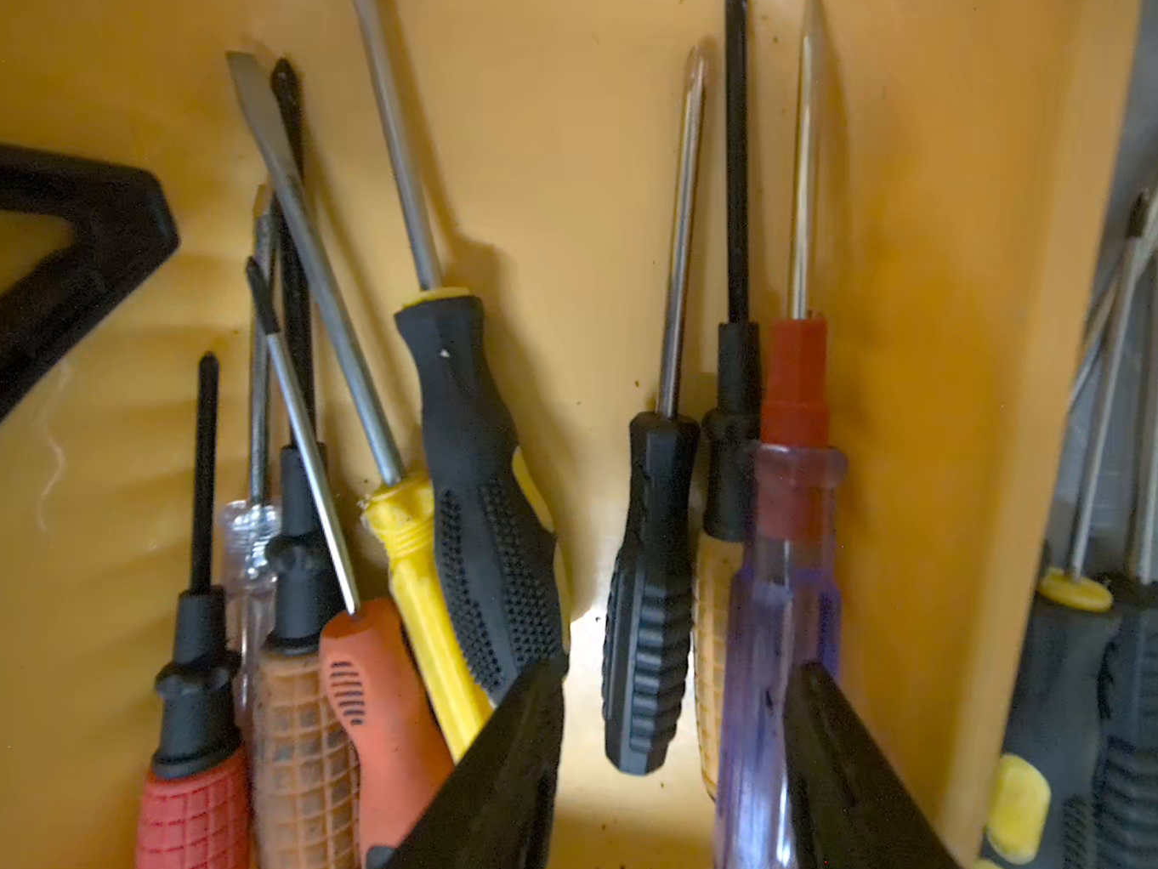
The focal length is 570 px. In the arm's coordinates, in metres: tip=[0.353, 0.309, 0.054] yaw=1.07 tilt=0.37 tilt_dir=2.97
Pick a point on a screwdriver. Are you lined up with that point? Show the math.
Screwdriver: pixel (649, 600)
Where the gripper would land: (669, 627)
Offset right in the picture ≈ -0.004 m
Offset up in the picture ≈ 0.005 m
Picture right, in the arm's axes = (cos(yaw), sin(yaw)) = (cos(1.07), sin(1.07)) = (0.480, 0.877)
Picture up, in the arm's axes = (-sin(yaw), cos(yaw)) = (-0.877, 0.480)
Move = offset right × picture right + offset up × picture up = -0.004 × (0.480, 0.877) + 0.005 × (-0.877, 0.480) = (-0.006, -0.001) m
Goal = tip + move = (0.353, 0.309) + (-0.006, -0.001) = (0.347, 0.308) m
Distance to move = √((-0.006)² + (-0.001)²) = 0.006 m
Lined up (within 0.02 m)? 0.006 < 0.02, so yes
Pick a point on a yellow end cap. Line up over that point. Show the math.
Yellow end cap: pixel (1017, 816)
Where the gripper would land: (669, 627)
Offset right in the picture ≈ 0.071 m
Offset up in the picture ≈ -0.036 m
Picture right, in the arm's axes = (cos(yaw), sin(yaw)) = (cos(1.07), sin(1.07)) = (0.480, 0.877)
Picture up, in the arm's axes = (-sin(yaw), cos(yaw)) = (-0.877, 0.480)
Move = offset right × picture right + offset up × picture up = 0.071 × (0.480, 0.877) + (-0.036) × (-0.877, 0.480) = (0.066, 0.045) m
Goal = tip + move = (0.353, 0.309) + (0.066, 0.045) = (0.419, 0.354) m
Distance to move = √(0.066² + 0.045²) = 0.080 m
Lined up before moving (within 0.02 m)? 0.080 ≥ 0.02, so no
